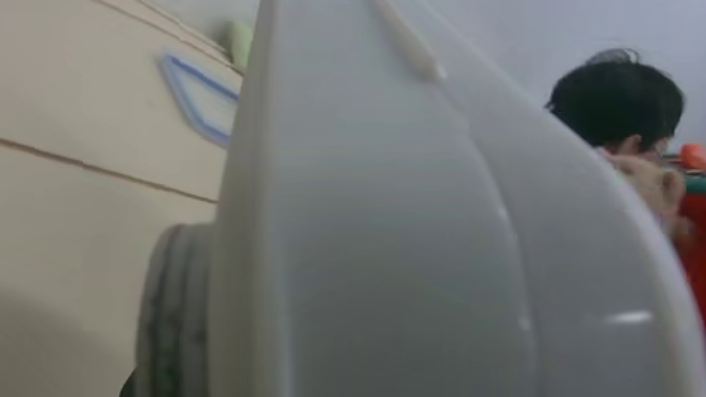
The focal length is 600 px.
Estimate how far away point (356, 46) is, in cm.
7.9
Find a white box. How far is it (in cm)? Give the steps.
Pixel: (427, 299)
Endpoints: (211, 258), (675, 258)
Apparent size = 675 - 211 = 464 px
Actual size: about 4.4 cm
Distance = focal length * actual size / apparent size = 600 * 4.4 / 464 = 5.7 cm
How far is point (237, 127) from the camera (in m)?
0.070
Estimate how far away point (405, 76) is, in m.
0.074
